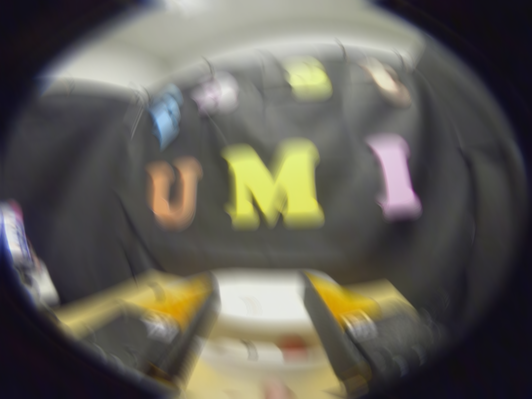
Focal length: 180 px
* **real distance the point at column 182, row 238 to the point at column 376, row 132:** 38 inches
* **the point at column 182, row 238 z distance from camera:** 29 inches
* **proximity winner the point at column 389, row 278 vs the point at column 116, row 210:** the point at column 389, row 278
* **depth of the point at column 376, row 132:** 21 inches
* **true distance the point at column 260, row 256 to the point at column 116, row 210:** 35 inches
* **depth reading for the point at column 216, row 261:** 27 inches
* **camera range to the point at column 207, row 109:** 29 inches
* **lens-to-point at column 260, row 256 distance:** 26 inches
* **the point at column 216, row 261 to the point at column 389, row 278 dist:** 29 inches
